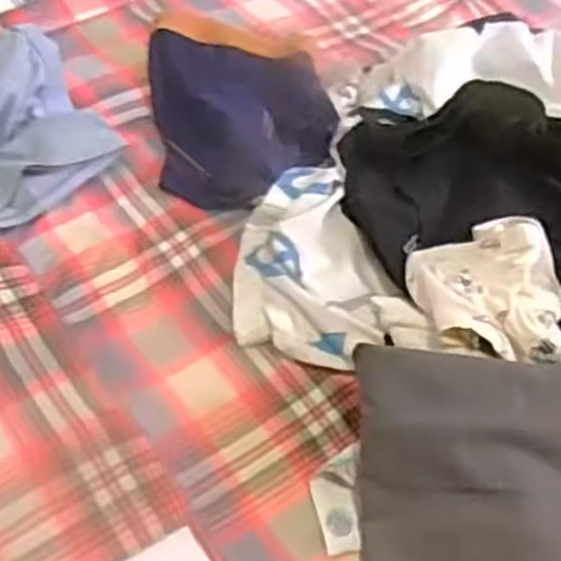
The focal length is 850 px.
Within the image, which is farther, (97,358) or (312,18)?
(312,18)

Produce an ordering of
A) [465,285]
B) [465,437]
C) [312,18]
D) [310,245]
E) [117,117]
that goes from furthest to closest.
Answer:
[312,18] > [117,117] > [310,245] > [465,285] > [465,437]

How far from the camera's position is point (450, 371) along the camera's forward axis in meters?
0.549

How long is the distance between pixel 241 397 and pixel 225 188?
215mm

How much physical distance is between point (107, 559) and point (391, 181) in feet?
1.291

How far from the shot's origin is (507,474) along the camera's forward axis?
0.513 m

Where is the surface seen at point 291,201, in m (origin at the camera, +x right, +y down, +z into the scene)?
(0.010, -0.066, 0.731)

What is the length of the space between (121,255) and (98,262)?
20 mm

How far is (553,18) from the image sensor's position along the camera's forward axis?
38.93 inches

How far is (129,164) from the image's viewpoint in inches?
31.80

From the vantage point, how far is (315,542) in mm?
571

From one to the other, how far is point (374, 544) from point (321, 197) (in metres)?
0.310

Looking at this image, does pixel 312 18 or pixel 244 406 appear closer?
pixel 244 406

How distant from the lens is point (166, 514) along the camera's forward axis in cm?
57.6

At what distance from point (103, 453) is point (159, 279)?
0.577 feet

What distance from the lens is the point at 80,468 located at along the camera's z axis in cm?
59.2

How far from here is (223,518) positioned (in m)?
0.580

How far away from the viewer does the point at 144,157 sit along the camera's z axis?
32.13 inches

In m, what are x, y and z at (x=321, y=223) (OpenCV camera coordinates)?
(0.035, -0.048, 0.725)

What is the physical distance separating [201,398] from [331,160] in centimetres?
25.1

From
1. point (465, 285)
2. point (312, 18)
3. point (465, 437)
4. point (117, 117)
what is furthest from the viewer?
point (312, 18)

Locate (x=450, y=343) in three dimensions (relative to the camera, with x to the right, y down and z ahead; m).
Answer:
(0.119, 0.044, 0.588)

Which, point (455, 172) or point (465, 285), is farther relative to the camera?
point (455, 172)
